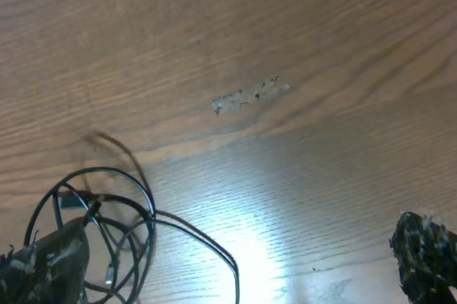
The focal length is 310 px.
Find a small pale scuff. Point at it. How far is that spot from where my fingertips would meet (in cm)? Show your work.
Where the fingertips would meet: at (231, 250), depth ≈ 9.5 cm
Small pale scuff: at (249, 95), depth ≈ 31.3 cm
Ahead = object depth - fingertip depth = 31.3 - 9.5 = 21.8 cm
Right of the fingertips ≈ 1.8 cm
Down from the fingertips ≈ -7.9 cm
Straight-line distance = √(ahead² + right² + down²) = √(21.8² + 1.8² + (-7.9)²) = 23.3 cm
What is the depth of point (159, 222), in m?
0.346
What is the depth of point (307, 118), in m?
0.311
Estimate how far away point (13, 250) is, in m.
0.370
